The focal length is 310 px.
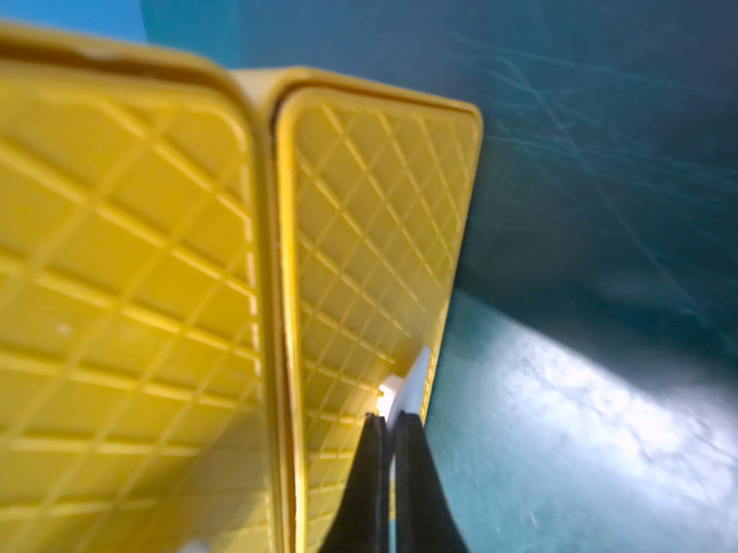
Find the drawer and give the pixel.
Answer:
[367,240]

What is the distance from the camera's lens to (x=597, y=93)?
76 mm

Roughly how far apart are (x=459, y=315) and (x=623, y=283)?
5.4 cm

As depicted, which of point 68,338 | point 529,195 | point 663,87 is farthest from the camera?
point 529,195

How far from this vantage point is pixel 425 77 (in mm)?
110

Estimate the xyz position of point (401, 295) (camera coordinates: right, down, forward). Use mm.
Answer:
(10, 5, 94)

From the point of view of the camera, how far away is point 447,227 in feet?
0.327

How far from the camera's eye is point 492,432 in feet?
0.409

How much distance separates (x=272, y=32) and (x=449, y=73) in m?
0.126

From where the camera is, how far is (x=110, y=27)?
365 millimetres

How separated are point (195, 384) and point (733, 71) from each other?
0.122 m

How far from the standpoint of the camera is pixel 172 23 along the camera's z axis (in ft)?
0.937

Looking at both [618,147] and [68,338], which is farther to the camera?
[618,147]

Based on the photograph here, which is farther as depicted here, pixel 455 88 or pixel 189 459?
pixel 455 88

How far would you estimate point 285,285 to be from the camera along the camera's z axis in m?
0.065

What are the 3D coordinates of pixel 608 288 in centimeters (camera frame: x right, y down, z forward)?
(6.7, 0.3, 8.4)

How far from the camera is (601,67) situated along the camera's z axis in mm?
74

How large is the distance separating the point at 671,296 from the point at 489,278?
4.8 centimetres
